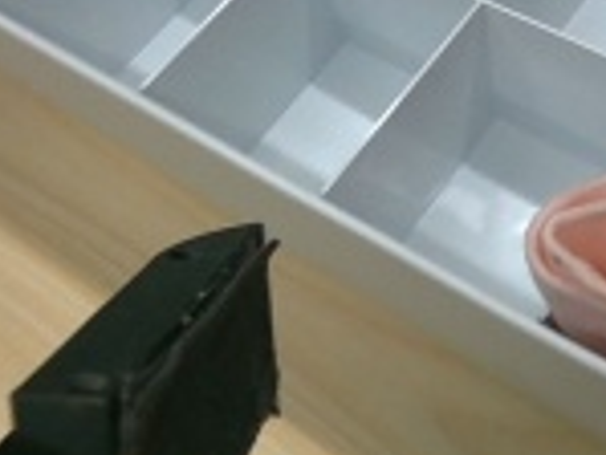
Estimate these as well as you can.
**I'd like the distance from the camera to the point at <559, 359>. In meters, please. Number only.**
0.171

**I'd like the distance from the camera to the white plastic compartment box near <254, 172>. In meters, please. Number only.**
0.196

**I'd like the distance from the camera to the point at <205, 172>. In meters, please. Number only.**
0.244

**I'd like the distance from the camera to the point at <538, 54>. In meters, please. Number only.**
0.231

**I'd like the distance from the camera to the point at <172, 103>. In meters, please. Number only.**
0.265

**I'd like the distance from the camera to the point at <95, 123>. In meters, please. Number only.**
0.297

